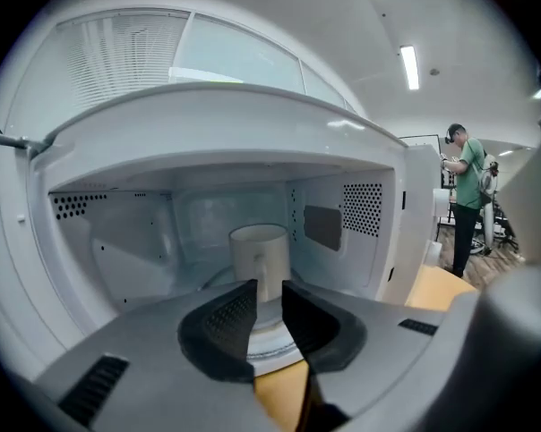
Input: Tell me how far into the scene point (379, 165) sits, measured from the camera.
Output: 0.107 m.
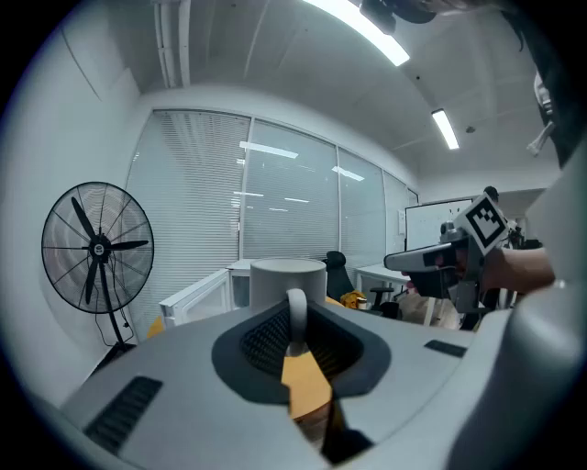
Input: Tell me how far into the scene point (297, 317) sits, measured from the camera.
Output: 0.095 m.
